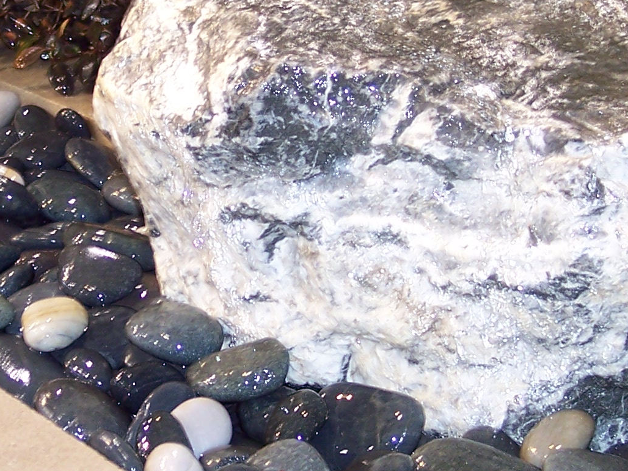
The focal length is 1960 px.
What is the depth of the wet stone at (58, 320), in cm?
216.1
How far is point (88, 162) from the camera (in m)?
2.419
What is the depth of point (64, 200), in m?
2.481
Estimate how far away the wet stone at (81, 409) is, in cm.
175.6
